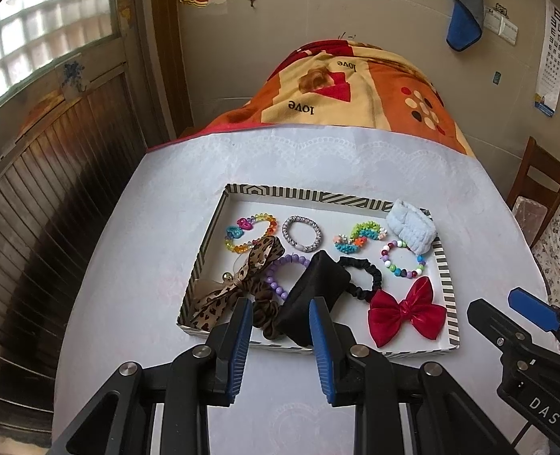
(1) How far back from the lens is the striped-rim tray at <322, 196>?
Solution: Somewhere near 36.5 centimetres.
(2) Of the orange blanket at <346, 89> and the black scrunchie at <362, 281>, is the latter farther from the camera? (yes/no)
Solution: no
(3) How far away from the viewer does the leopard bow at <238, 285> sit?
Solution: Depth: 27.8 centimetres.
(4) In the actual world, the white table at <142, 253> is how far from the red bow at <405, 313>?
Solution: Roughly 37.0 centimetres in a straight line.
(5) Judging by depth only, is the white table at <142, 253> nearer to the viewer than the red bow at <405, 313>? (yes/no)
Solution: no
